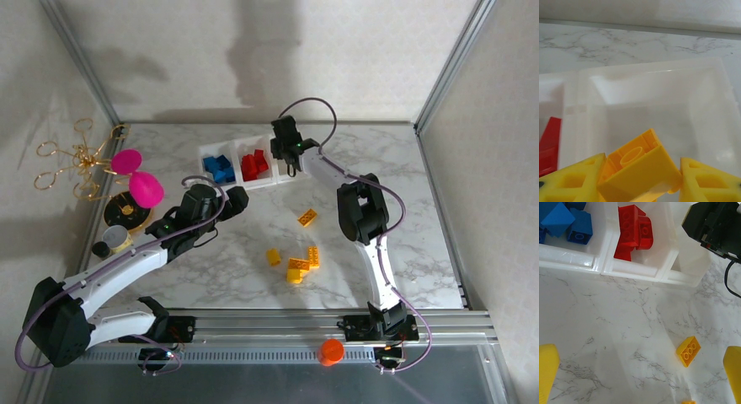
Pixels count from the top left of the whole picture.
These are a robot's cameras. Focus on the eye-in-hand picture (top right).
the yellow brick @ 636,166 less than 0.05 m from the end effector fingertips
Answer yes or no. yes
